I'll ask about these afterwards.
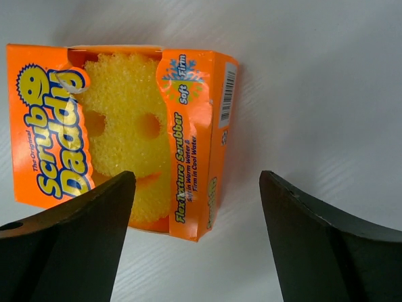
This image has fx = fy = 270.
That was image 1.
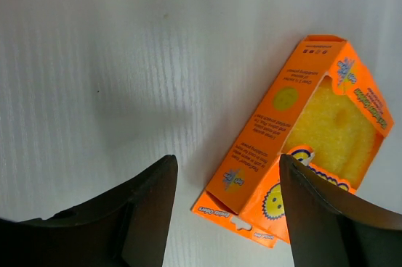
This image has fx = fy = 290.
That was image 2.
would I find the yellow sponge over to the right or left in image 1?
Left.
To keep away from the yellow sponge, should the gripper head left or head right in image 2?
Left.
